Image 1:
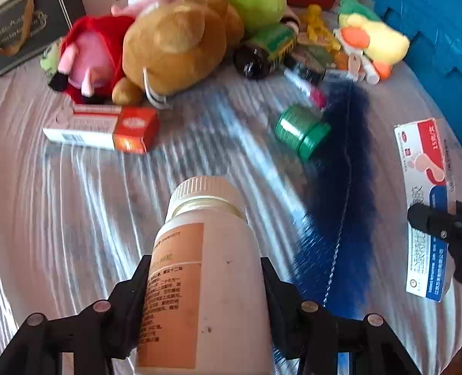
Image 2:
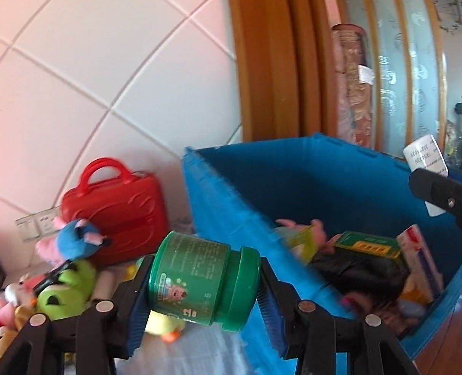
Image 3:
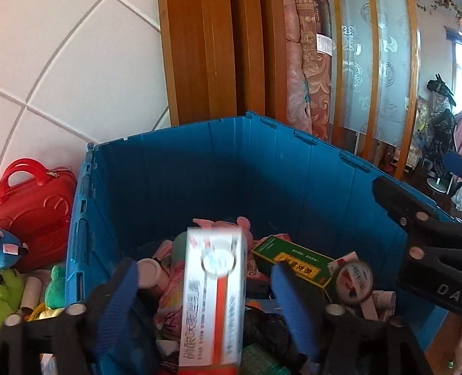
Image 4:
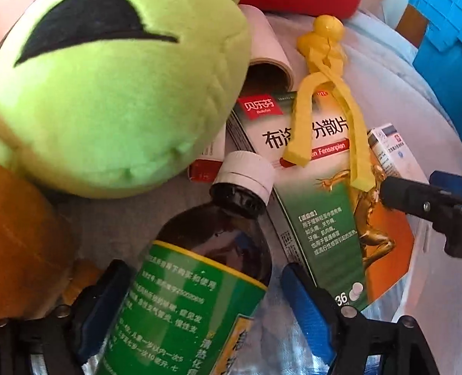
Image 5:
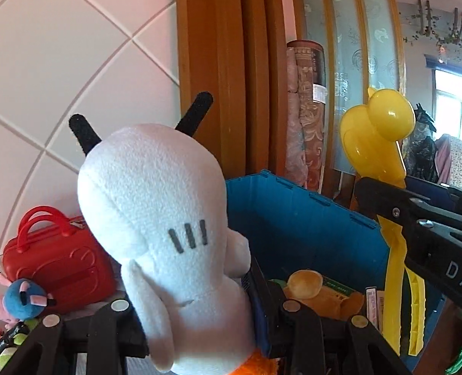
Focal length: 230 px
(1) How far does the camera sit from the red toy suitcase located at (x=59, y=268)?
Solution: about 0.421 m
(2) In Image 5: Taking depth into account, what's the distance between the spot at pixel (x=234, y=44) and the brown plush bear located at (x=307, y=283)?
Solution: about 0.711 m
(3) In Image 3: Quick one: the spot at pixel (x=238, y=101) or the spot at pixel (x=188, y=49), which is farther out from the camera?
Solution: the spot at pixel (x=238, y=101)
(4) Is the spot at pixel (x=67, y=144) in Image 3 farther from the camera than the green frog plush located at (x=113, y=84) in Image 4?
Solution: yes
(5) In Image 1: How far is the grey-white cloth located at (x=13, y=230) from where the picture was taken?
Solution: about 0.158 m
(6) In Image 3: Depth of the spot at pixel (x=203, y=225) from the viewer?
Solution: about 0.450 m
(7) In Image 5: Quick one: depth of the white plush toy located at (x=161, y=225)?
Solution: about 0.074 m
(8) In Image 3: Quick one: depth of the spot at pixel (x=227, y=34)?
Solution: about 0.605 m
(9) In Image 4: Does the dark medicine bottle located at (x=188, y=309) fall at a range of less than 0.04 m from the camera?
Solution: no
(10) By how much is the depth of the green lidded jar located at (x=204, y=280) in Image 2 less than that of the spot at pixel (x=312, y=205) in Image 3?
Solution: 0.328 m
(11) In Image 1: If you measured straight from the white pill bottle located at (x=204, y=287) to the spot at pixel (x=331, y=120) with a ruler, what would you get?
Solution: about 0.238 m
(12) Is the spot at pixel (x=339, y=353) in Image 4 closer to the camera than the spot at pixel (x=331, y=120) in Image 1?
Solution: yes
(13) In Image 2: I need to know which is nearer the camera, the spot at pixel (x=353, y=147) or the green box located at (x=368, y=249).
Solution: the green box located at (x=368, y=249)
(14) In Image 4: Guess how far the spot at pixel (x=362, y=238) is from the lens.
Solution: about 0.108 m
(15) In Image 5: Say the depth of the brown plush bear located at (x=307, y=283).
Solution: about 0.264 m
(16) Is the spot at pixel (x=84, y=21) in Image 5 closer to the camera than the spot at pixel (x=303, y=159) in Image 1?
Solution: no
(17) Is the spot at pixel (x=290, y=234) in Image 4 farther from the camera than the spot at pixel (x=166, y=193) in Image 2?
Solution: no
